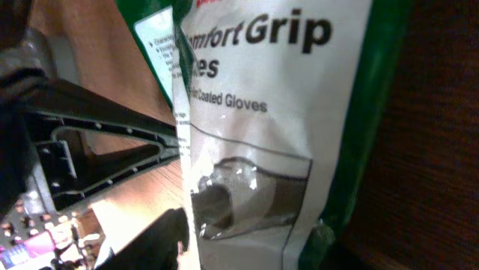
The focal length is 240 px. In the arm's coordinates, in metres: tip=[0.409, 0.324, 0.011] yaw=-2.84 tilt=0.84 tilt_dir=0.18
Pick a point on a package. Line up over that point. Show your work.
Package: at (278, 66)
Going straight down, the gripper lands at: (236, 223)
Offset right in the image ≈ 0.018 m
Offset up in the image ≈ 0.060 m
Image right, in the arm's axes = (cos(yaw), sin(yaw)) = (cos(-2.84), sin(-2.84)) = (-0.955, -0.297)
Image up, in the arm's axes = (-sin(yaw), cos(yaw)) = (0.297, -0.955)
Move = offset right × image right + offset up × image up = 0.018 × (-0.955, -0.297) + 0.060 × (0.297, -0.955) = (0.001, -0.063) m
New position = tip + move = (0.409, 0.324) + (0.001, -0.063) = (0.410, 0.261) m
Length of the move = √(0.001² + (-0.063)²) = 0.063 m
Lined up to begin with (within 0.02 m)? 0.063 ≥ 0.02, so no
